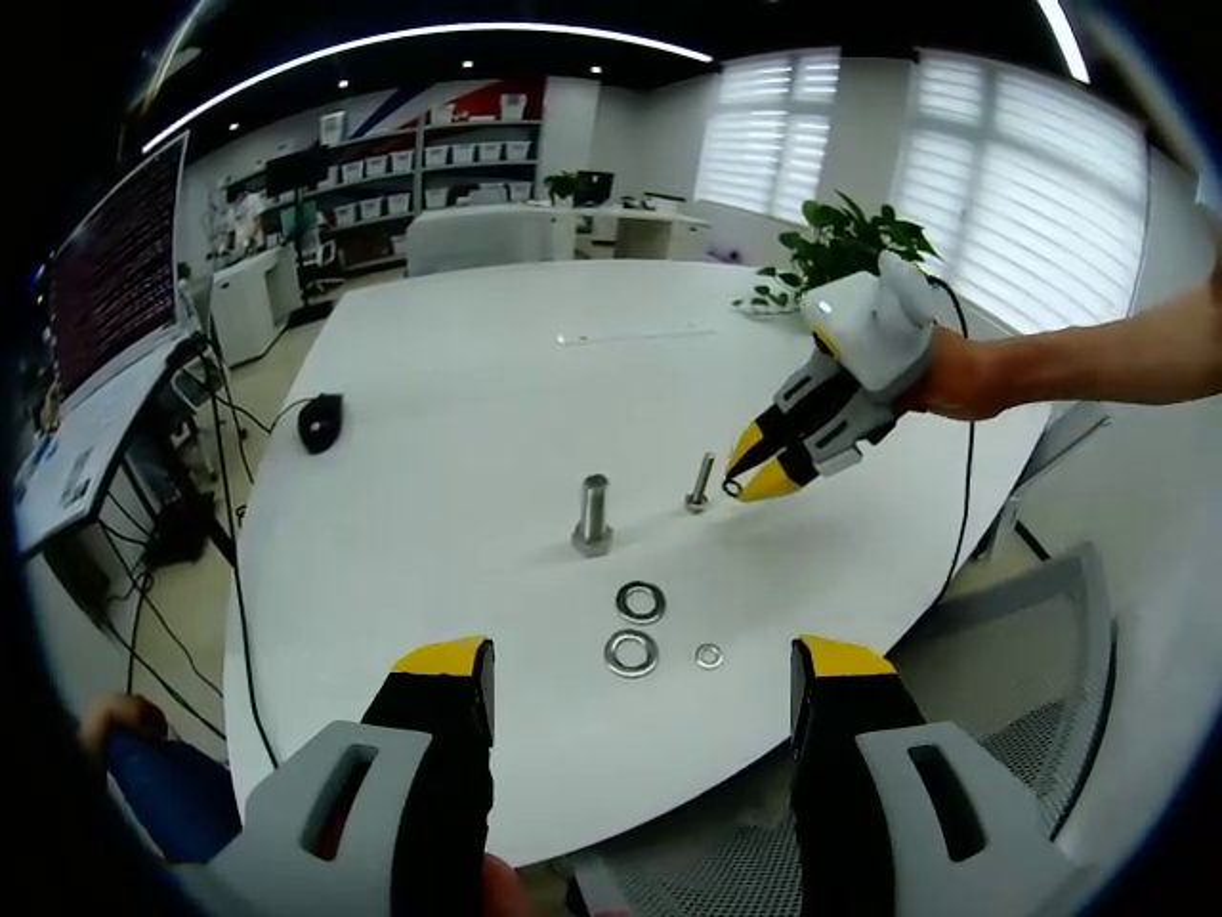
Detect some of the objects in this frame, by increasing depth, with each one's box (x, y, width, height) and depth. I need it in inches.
- silver metal bolt: [571, 474, 42, 84], 12.2 in
- black computer mouse: [298, 394, 46, 61], 14.2 in
- silver metal bolt: [684, 453, 32, 61], 14.4 in
- green potted plant: [733, 191, 205, 120], 29.8 in
- black monitor: [575, 170, 38, 36], 108.8 in
- white storage bin: [424, 145, 25, 23], 113.8 in
- white storage bin: [477, 141, 25, 21], 123.1 in

